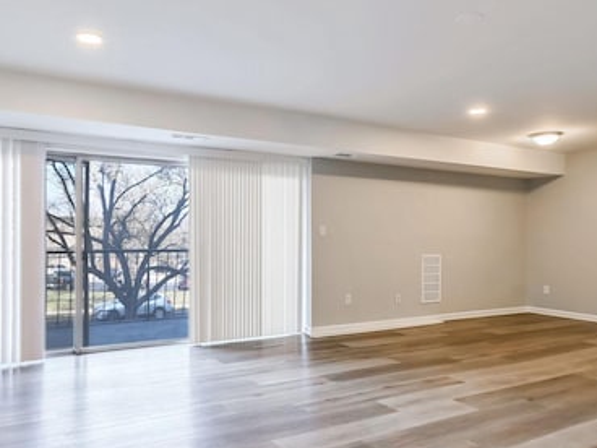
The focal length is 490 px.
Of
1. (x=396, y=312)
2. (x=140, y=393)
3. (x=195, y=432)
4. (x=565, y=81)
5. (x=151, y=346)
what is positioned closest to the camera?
(x=195, y=432)

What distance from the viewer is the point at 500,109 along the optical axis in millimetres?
5213

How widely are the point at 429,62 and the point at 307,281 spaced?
3.09 meters

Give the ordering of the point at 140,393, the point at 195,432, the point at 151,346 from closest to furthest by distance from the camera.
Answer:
1. the point at 195,432
2. the point at 140,393
3. the point at 151,346

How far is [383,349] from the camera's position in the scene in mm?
5393

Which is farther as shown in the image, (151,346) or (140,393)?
(151,346)

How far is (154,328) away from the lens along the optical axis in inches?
262

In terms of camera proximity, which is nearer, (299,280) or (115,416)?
(115,416)

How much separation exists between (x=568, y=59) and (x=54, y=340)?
19.0ft

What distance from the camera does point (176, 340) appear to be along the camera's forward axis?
5.57 meters

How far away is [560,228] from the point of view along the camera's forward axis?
7957mm

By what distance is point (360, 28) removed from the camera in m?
3.23

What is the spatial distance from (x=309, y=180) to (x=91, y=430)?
3.92 metres

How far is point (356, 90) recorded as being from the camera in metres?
4.56

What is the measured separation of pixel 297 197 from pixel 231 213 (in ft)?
3.11

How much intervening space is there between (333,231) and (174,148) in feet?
7.37

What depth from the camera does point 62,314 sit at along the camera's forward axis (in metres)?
5.64

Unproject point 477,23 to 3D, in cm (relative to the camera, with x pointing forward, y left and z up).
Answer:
(319, -110, 124)

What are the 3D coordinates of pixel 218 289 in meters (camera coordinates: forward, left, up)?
(5.52, 0.93, -0.75)

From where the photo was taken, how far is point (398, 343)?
574 centimetres

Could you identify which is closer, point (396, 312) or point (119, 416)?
point (119, 416)

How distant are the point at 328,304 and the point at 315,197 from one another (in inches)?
53.3

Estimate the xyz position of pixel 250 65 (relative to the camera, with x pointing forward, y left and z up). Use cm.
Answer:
(383, 38, 122)
